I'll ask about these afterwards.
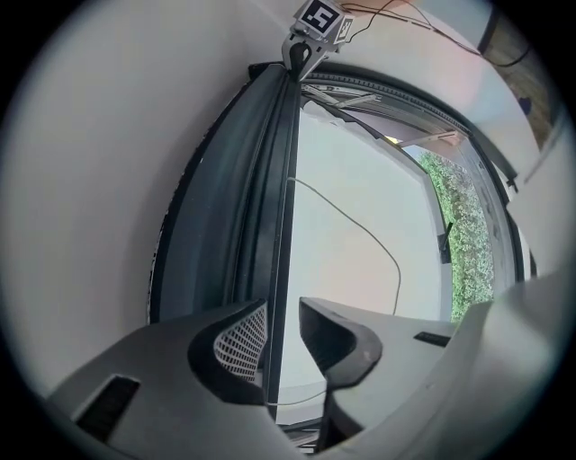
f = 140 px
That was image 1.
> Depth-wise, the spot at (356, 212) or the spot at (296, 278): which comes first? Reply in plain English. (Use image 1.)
The spot at (296, 278) is the nearer one.
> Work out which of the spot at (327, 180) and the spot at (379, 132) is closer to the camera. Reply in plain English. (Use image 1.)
That would be the spot at (327, 180).
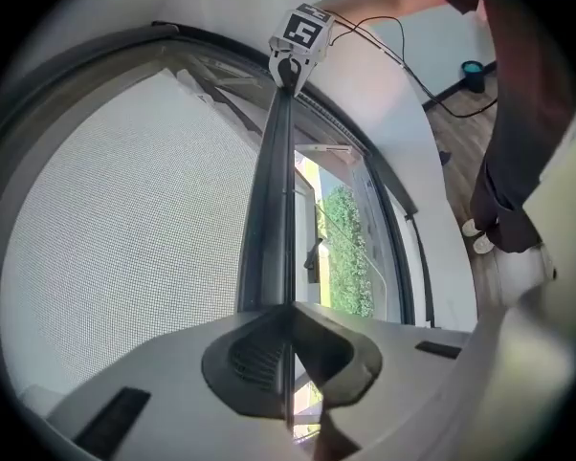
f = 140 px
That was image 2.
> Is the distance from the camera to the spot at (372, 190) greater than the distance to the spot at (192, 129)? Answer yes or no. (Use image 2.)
Yes.
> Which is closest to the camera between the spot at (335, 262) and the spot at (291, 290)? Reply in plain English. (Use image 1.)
Should be the spot at (291, 290).
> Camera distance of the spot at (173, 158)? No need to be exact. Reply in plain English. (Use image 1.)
Roughly 14 cm from the viewpoint.
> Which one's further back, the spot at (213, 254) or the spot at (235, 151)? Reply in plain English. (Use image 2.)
The more distant is the spot at (235, 151).
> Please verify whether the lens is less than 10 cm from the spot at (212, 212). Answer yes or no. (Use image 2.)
No.
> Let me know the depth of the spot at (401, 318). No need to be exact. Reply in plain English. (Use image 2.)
Maybe 27 cm.
